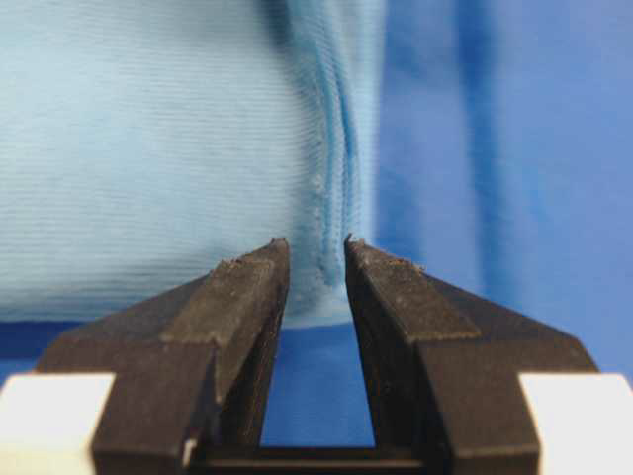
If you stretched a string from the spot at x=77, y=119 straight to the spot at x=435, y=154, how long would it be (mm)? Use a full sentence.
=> The distance separating the spot at x=77, y=119 and the spot at x=435, y=154 is roughly 117 millimeters.
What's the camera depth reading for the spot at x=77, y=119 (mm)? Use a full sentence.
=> The camera's distance to the spot at x=77, y=119 comes out to 195 millimeters.
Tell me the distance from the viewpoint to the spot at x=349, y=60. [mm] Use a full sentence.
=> The z-distance from the camera to the spot at x=349, y=60 is 206 millimeters.
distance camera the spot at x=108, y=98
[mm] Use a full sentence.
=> The spot at x=108, y=98 lies at roughly 199 millimeters from the camera.
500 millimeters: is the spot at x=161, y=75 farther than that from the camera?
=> No.
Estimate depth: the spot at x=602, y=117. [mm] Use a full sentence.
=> The spot at x=602, y=117 appears at a camera distance of 222 millimeters.
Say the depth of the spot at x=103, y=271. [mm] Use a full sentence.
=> In this image, the depth of the spot at x=103, y=271 is roughly 181 millimeters.
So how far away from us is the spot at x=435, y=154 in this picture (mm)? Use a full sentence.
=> From the viewpoint of this photo, the spot at x=435, y=154 is 215 millimeters away.
